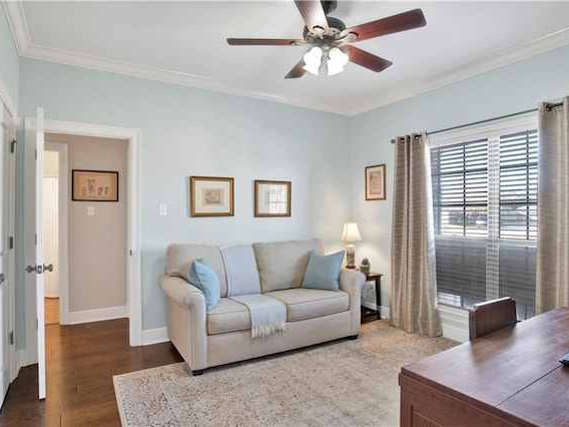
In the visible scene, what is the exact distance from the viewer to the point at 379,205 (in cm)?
447

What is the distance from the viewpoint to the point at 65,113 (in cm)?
329

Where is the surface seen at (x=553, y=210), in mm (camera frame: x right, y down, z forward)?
(2073, -19, 2792)

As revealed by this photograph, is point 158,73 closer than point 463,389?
No

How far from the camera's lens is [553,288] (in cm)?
279

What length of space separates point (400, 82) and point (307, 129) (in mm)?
1239

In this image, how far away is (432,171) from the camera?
12.9 ft

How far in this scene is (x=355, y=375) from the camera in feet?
9.39

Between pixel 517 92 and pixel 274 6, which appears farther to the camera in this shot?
pixel 517 92

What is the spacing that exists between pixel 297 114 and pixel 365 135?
925 millimetres

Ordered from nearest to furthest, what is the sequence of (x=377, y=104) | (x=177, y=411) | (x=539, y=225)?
(x=177, y=411)
(x=539, y=225)
(x=377, y=104)

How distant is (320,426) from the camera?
2190 mm

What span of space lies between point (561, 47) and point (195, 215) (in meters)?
3.51

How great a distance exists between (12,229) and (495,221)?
13.4ft

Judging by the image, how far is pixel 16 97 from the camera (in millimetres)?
3031

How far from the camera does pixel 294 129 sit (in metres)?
4.52

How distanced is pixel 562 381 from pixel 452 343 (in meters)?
2.57

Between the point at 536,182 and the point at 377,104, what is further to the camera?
the point at 377,104

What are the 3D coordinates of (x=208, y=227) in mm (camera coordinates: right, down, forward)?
(-807, 145, 3942)

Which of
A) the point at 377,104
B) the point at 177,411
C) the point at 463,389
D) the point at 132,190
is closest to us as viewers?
the point at 463,389

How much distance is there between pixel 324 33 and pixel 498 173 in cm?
213

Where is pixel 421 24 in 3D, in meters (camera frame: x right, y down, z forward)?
(0.77, -1.06, 2.05)

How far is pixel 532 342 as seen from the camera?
1.51 m
